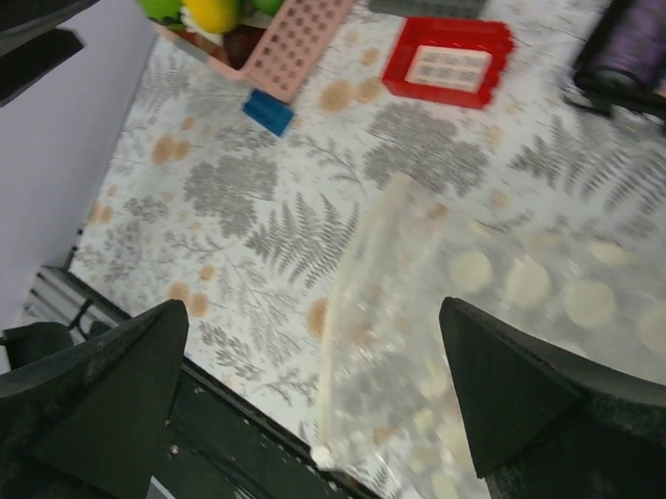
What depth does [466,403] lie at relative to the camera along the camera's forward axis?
12.8 centimetres

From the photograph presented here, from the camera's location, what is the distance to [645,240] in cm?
32.2

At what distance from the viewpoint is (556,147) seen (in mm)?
365

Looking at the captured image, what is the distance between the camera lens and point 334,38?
19.96 inches

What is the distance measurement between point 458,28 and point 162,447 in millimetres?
534

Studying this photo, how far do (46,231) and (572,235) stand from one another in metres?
0.77

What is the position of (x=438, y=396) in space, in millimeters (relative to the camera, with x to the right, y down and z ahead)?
(81, 113, 348)

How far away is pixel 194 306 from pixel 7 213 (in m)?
0.39

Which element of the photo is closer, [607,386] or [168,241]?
[607,386]

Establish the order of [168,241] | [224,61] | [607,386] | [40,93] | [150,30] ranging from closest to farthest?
[607,386]
[224,61]
[168,241]
[40,93]
[150,30]

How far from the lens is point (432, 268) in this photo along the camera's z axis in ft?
1.08

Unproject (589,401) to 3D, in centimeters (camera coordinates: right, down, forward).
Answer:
(4.0, 2.4, 7.2)

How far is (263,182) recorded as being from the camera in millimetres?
517

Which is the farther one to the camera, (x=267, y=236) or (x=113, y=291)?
(x=113, y=291)

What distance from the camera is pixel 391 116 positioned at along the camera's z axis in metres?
0.45

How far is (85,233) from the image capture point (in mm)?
686

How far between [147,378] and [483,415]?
0.09m

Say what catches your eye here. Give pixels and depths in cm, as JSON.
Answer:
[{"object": "pink basket", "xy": [301, 42], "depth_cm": 47.6}]
